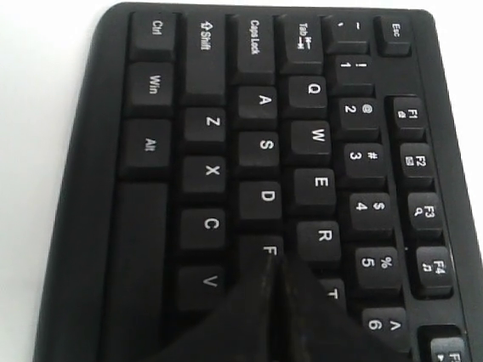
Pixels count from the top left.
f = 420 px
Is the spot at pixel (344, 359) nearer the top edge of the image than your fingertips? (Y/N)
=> N.
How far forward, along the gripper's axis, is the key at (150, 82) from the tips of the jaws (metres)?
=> Close to 0.055 metres.
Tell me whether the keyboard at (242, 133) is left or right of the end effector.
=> Hmm, left.
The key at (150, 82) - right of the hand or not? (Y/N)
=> N
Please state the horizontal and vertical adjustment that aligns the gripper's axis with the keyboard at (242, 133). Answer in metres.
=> It's 0.011 metres to the left and 0.039 metres up in the gripper's frame.
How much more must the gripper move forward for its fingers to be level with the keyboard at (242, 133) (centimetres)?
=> Roughly 4.5 centimetres ahead of the tips.
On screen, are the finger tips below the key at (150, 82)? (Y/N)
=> Y.
